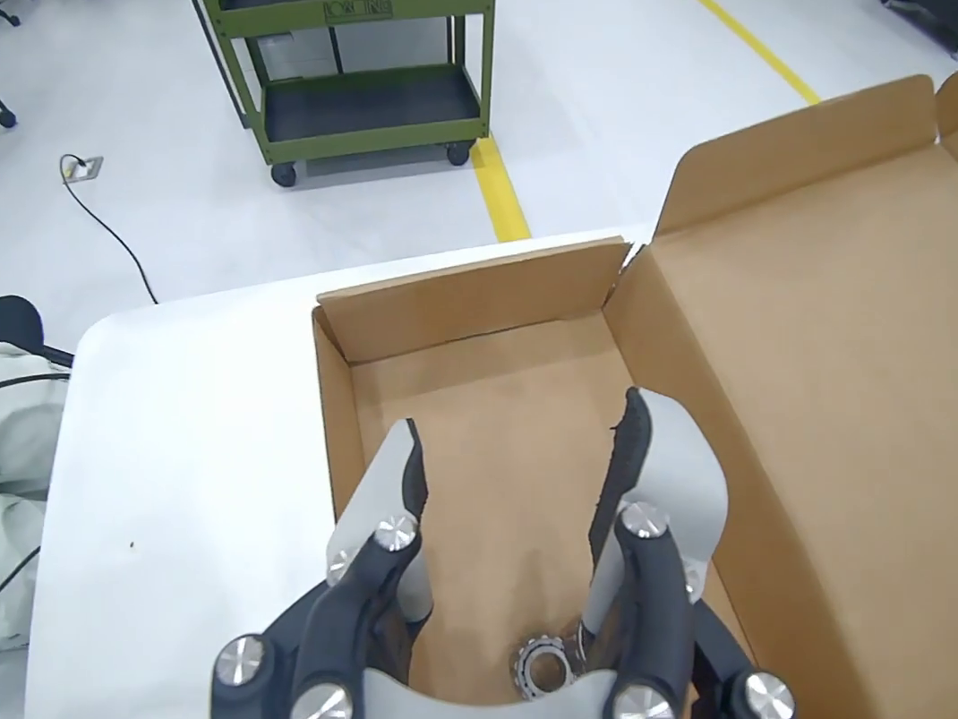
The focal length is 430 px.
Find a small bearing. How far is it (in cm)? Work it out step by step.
Location: (542, 668)
Edge pixels: (513, 675), (568, 655)
Apparent span = sqrt((568 - 513)**2 + (675 - 655)**2) = 59 px
Real span ~ 3.0 cm
Depth = focal length * real span / apparent span = 430 * 3.0 / 59 = 21.9 cm
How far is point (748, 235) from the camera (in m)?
0.260
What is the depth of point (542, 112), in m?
1.385
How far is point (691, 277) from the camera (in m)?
0.261
